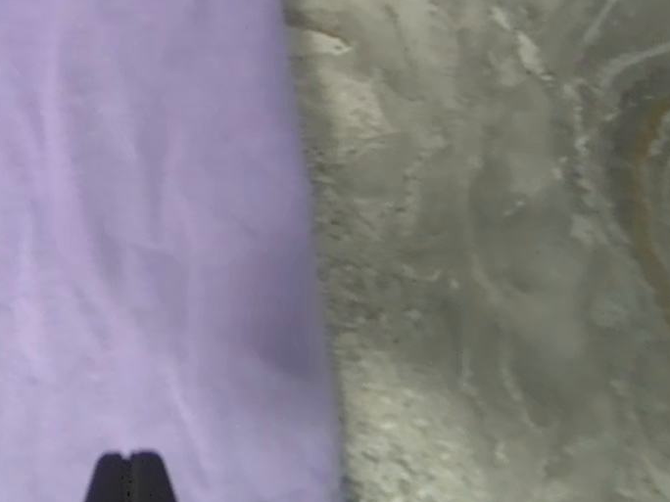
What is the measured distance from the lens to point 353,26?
0.134m

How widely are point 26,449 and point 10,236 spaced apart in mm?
45

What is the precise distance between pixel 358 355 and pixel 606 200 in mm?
55

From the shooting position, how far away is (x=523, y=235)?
0.146 metres

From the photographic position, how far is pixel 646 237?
148 mm

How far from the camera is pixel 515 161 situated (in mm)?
143

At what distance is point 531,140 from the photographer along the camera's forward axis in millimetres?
142

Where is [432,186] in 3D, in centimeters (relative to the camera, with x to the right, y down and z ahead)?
(1.8, -1.3, 14.2)

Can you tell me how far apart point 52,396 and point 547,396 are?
0.329ft

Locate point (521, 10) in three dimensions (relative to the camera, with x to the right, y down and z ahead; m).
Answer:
(0.034, -0.044, 0.137)

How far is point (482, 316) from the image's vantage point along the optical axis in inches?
5.84

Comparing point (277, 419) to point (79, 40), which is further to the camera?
point (277, 419)

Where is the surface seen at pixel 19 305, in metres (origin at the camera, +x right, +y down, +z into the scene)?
(-0.068, 0.012, 0.136)

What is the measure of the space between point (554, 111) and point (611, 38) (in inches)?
0.62

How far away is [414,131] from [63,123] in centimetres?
7.2

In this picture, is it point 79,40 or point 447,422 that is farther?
point 447,422

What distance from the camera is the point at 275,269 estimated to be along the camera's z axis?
142 mm

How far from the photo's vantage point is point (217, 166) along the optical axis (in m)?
0.136

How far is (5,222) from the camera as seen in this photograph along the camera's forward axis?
0.132m

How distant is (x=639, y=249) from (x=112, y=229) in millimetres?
102
